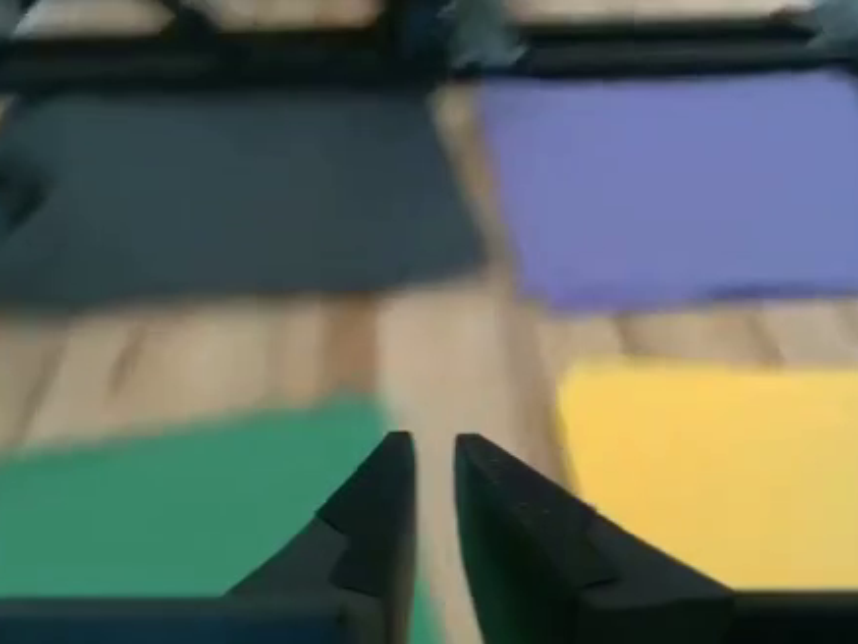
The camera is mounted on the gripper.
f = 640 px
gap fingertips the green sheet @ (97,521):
238 mm
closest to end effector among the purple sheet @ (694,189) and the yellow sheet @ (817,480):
the yellow sheet
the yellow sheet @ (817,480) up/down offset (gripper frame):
down 106 mm
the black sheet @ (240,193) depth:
426 mm
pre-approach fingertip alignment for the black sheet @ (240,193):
left 105 mm, up 8 mm
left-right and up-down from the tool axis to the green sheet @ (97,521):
left 141 mm, down 117 mm
